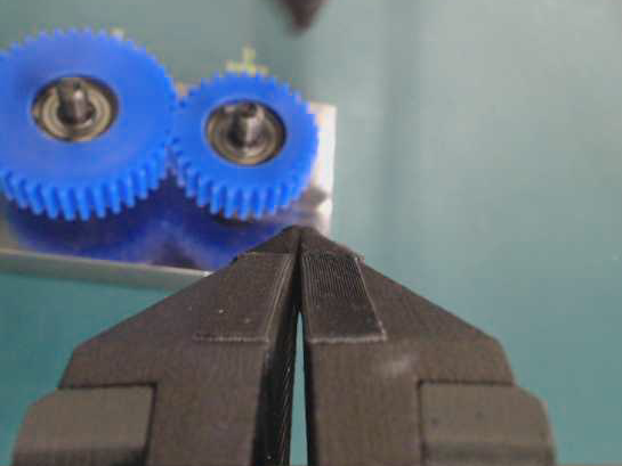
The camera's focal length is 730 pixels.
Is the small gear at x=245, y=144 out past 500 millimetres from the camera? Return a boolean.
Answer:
False
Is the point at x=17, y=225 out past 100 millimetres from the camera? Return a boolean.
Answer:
True
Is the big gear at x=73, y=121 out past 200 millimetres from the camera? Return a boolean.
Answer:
True
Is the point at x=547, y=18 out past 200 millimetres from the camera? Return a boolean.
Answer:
True
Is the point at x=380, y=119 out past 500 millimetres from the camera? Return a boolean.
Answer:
False
